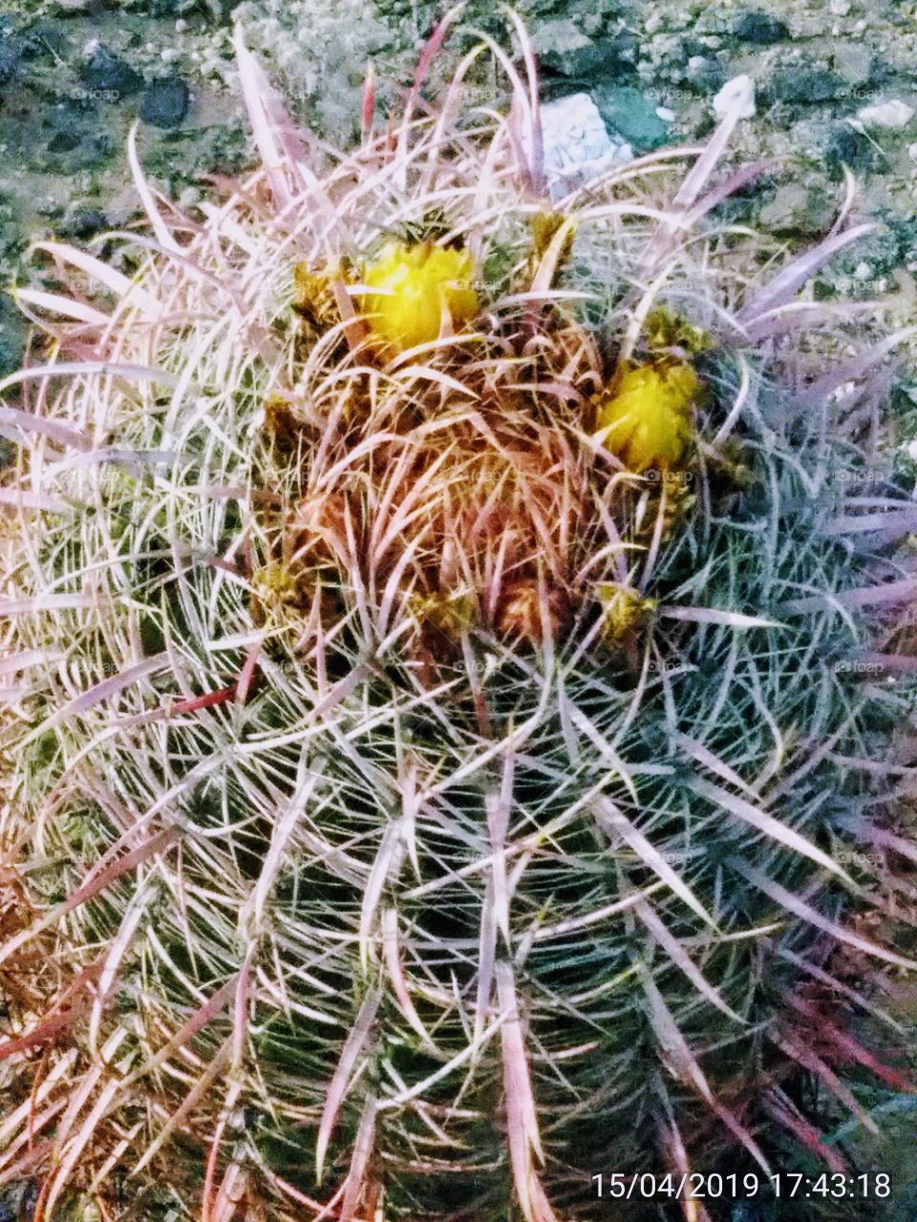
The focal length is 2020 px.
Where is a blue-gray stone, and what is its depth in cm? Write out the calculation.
Pixel: (631, 115)
Opposite edges: (596, 86), (664, 143)
Size in the image = √((664 - 596)² + (143 - 86)²) = 89 px
Real size ≈ 5.0 cm
Depth = focal length × real size / size in the image = 2020 × 5.0 / 89 = 113.5 cm
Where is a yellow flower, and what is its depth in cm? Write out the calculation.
Pixel: (418, 291)
Opposite edges: (368, 317), (471, 265)
Size in the image = √((471 - 368)² + (317 - 265)²) = 115 px
Real size ≈ 3.8 cm
Depth = focal length × real size / size in the image = 2020 × 3.8 / 115 = 66.7 cm
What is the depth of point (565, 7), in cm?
118.4
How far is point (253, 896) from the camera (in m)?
0.658
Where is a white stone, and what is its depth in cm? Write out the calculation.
Pixel: (577, 143)
Opposite edges: (568, 95), (585, 181)
Size in the image = √((585 - 568)² + (181 - 95)²) = 88 px
Real size ≈ 4.7 cm
Depth = focal length × real size / size in the image = 2020 × 4.7 / 88 = 107.9 cm
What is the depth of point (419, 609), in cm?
63.8
